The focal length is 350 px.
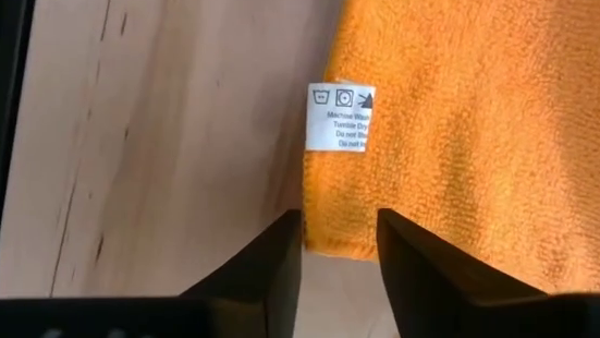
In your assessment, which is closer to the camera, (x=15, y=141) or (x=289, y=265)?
(x=289, y=265)

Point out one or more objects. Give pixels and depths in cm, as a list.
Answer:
- white care label [341,118]: 10.1 cm

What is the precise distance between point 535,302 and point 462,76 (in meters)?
0.083

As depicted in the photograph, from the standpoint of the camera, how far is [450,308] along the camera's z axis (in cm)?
6.2

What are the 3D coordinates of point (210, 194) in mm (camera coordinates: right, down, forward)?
(-28, 8, 112)

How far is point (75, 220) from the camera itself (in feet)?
0.364

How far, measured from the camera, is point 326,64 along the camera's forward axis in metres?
0.112

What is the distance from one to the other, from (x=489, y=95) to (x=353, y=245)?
2.49 inches

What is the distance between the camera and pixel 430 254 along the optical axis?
73mm

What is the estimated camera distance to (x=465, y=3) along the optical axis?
0.107m

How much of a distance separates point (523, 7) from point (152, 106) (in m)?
0.120

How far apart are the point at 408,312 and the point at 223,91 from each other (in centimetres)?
8.1

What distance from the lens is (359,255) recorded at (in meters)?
0.106

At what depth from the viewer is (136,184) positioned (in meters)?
0.111

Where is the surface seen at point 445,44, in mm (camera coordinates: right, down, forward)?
(45, -39, 107)

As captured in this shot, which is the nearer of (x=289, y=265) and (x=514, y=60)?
(x=289, y=265)

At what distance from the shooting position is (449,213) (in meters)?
0.107
